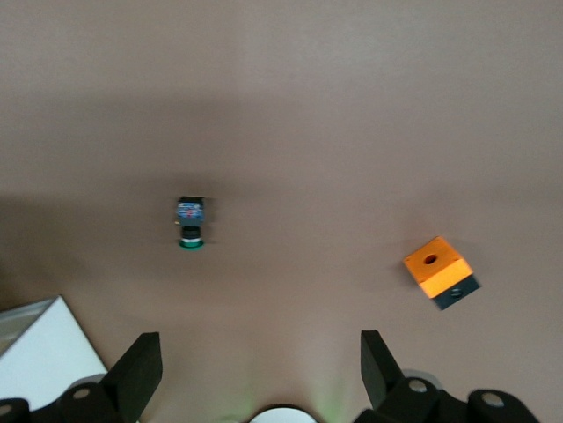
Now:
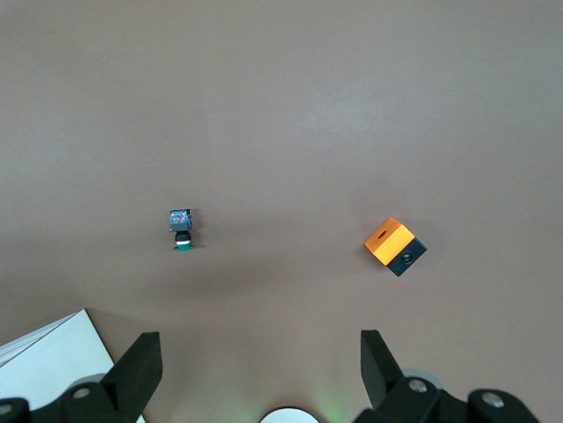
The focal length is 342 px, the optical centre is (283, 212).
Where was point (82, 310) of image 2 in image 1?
[58, 297]
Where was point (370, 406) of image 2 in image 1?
on the gripper
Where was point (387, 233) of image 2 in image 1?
[439, 263]
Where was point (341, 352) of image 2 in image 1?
[351, 361]
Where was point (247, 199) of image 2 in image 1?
[276, 195]
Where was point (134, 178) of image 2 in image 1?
[130, 150]
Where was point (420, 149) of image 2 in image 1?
[496, 164]
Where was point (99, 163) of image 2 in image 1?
[82, 124]
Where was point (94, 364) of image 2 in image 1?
[75, 362]
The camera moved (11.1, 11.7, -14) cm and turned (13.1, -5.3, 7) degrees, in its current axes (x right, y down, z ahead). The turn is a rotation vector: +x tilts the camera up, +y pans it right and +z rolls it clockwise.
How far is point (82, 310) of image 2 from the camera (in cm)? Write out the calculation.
In image 1: (58, 297)
Lens distortion: small
With the camera's turn undone = (58, 297) rotated by (-13.1, 5.3, -7) degrees = (99, 406)
Shift in y = 406 - 310 = 96 px
Pixels from centre = 406 - 212 = 194 px
Depth = (focal length * move down - pixels from centre * move ahead) / shift = (342 * 11.7 - 194 * (-14)) / 96 = (4001.4 - (-2716)) / 96 = 6717.4 / 96 = 70.0 cm
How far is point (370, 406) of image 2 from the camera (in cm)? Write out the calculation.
In image 1: it moves with the camera, so can't triangulate
Depth ≈ 71.4 cm
